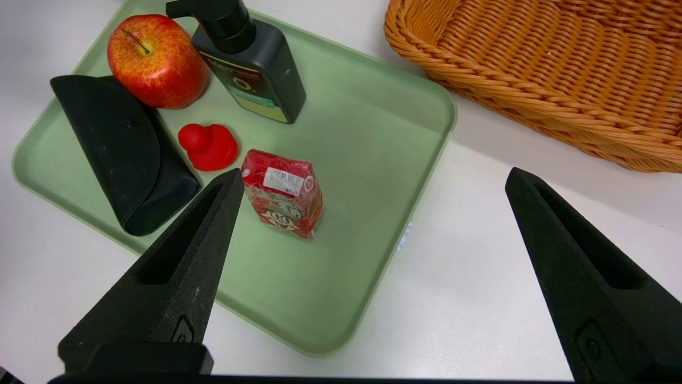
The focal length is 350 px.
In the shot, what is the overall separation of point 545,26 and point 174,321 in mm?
394

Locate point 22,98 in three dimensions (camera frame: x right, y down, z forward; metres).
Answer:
(-0.350, -0.104, 0.373)

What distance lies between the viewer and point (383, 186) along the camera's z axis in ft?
1.036

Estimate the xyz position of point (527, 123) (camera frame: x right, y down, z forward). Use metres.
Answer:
(0.168, -0.065, 0.315)

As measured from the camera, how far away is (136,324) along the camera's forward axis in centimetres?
6.3

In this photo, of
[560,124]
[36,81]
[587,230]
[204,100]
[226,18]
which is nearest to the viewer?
[587,230]

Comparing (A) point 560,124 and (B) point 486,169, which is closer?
(A) point 560,124

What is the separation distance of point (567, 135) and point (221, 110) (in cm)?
32.2

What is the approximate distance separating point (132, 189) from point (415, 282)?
0.838 ft

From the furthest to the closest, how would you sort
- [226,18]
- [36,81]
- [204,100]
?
[36,81] → [204,100] → [226,18]

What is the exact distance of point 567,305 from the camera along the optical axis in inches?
3.29

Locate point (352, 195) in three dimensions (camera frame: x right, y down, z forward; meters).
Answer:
(0.008, 0.001, 0.316)

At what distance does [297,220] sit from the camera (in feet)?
0.868

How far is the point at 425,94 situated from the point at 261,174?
0.619 ft

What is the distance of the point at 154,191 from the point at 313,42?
0.211 m

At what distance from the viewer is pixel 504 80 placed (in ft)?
0.789

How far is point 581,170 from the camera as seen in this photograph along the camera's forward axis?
12.13 inches

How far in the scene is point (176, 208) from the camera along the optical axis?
321mm

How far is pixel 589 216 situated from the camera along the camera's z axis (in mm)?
298

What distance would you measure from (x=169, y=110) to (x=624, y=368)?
38.8 centimetres

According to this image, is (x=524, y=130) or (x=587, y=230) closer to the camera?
(x=587, y=230)

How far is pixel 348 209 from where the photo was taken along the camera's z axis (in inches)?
12.32
